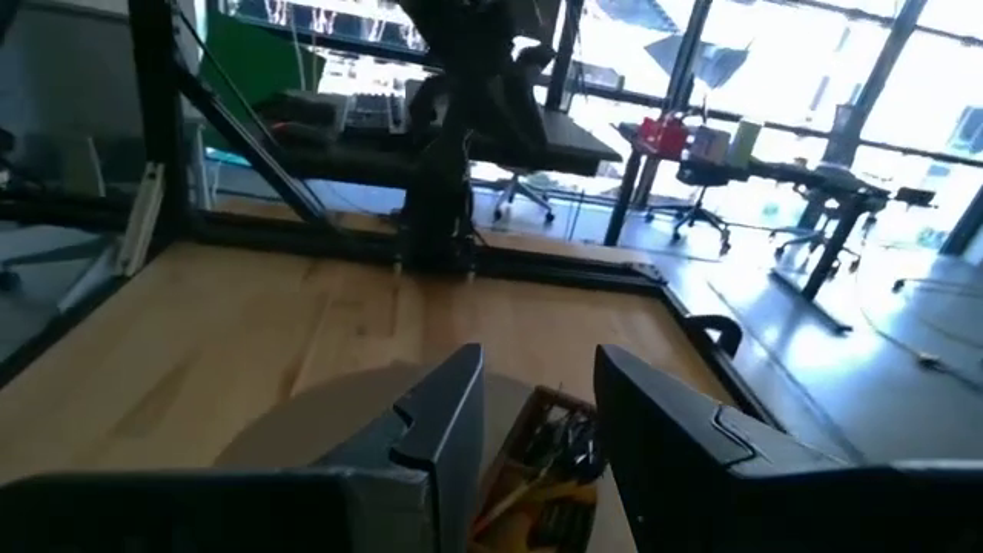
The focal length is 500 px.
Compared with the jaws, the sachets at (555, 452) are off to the right.
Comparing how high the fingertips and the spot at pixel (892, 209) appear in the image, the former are lower.
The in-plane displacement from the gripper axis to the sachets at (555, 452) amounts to 3.0 cm to the right and 20.9 cm down.
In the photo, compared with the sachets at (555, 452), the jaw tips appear higher.
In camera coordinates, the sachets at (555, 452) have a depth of 38.9 cm.
